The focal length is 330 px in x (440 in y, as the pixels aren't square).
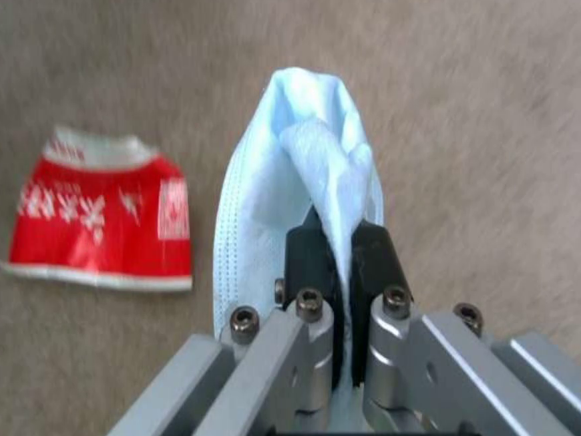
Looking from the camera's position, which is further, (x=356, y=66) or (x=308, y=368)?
(x=356, y=66)

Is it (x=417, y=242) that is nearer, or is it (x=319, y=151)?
(x=319, y=151)

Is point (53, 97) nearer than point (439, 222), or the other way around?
point (439, 222)

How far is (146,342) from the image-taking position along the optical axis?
10.39 inches

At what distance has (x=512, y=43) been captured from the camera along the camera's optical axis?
0.374m

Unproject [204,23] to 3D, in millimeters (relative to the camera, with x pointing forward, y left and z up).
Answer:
(393, 103, 175)

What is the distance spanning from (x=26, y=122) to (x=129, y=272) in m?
0.192

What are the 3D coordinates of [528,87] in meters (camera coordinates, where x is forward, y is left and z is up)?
(0.350, -0.264, 0.109)

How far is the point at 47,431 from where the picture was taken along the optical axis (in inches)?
9.54

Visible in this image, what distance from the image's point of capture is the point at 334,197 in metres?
0.113

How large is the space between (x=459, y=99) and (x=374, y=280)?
0.314 metres

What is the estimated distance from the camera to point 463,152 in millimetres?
323

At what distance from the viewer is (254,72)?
0.366 meters

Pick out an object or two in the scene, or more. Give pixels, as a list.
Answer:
- light blue face mask [302,181]

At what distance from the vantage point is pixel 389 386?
0.092 metres

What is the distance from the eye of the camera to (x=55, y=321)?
0.889ft

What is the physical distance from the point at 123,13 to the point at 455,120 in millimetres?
397

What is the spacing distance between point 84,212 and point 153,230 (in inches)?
2.52
